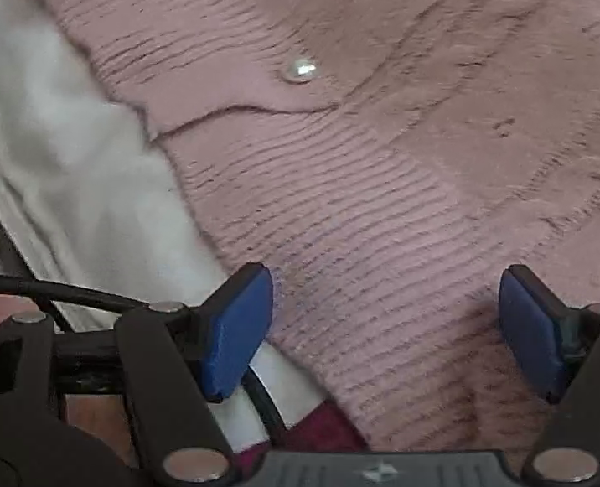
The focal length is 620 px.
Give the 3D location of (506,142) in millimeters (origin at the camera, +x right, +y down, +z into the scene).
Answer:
(70, -33, 202)

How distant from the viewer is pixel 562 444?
2.41 inches

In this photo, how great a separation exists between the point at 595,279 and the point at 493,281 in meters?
0.03

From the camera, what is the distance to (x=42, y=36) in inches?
8.53

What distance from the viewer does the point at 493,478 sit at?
0.190ft

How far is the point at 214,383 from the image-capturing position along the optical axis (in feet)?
0.33

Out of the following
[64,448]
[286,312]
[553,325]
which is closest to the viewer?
[64,448]

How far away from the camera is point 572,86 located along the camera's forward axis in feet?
0.65

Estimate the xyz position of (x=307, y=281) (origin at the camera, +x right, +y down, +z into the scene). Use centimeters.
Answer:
(0.2, 1.1, 18.5)

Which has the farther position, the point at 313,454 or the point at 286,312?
the point at 286,312

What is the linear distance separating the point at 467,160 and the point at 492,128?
15 mm

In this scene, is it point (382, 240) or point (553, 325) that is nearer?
point (553, 325)

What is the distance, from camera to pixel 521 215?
19.3 cm

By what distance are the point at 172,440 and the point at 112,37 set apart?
0.19 metres

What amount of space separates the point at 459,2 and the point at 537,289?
13.7 cm

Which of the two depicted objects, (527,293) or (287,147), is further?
(287,147)

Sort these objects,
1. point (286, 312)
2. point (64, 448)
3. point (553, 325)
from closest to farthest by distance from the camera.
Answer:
point (64, 448), point (553, 325), point (286, 312)

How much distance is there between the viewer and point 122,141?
0.684ft

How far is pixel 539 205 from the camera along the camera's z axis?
0.19 metres

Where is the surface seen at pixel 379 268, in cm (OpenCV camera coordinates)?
(2.3, 0.8, 18.4)

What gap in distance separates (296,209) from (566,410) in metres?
0.14

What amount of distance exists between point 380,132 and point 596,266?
0.09m

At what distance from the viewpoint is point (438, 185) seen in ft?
0.66
